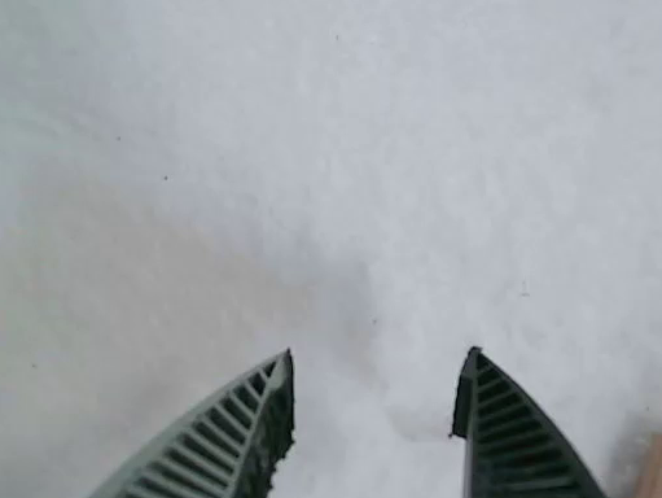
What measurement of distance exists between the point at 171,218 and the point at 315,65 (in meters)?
0.055

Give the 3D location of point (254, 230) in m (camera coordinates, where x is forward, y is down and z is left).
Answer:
(0.151, -0.005, 0.020)

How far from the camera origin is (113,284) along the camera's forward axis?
148 mm

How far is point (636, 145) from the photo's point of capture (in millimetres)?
157

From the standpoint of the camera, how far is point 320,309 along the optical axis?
14.9cm

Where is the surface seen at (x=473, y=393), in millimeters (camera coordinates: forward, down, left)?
(109, 27, -26)

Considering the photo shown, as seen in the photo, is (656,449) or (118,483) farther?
(656,449)

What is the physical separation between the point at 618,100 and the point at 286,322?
0.341ft

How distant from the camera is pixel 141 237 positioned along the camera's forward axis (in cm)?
15.0

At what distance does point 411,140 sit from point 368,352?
56 millimetres

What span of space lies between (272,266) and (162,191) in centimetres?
3.4

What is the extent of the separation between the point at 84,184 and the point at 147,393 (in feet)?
0.182

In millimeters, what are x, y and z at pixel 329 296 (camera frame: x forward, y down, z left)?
(150, 12, 0)

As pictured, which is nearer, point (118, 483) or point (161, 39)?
point (118, 483)

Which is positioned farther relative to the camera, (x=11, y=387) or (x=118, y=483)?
(x=11, y=387)

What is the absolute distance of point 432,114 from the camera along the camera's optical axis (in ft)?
0.511

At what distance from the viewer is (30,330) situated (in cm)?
14.7

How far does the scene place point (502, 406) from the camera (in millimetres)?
106

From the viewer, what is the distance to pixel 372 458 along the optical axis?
0.478 feet

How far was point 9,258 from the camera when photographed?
0.486 feet
